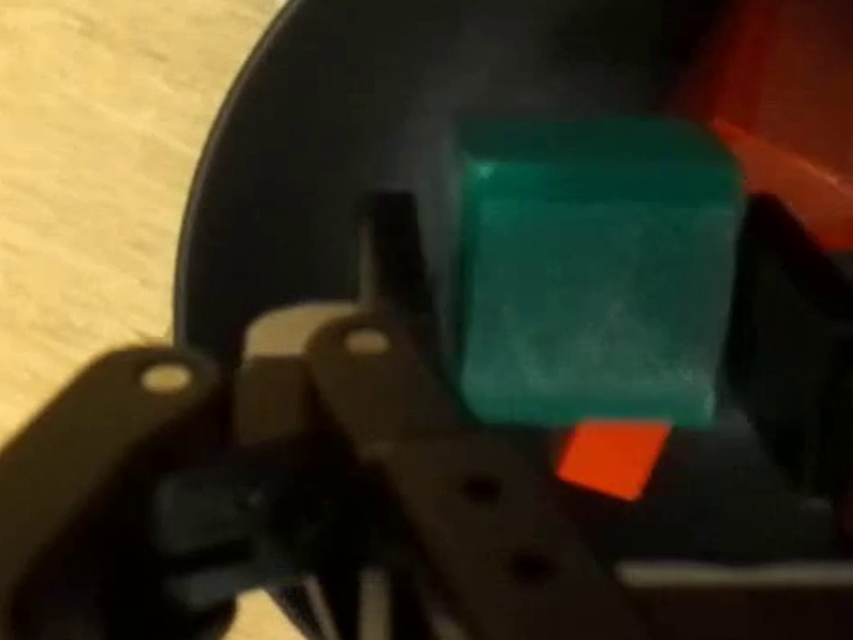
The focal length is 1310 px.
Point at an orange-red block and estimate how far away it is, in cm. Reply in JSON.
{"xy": [613, 456], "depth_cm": 23.7}
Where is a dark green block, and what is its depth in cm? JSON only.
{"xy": [597, 293], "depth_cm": 16.1}
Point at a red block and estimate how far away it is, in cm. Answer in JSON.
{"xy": [830, 103], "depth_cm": 21.1}
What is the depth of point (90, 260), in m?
0.277
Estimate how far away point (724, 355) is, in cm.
16.3
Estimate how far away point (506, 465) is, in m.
0.098
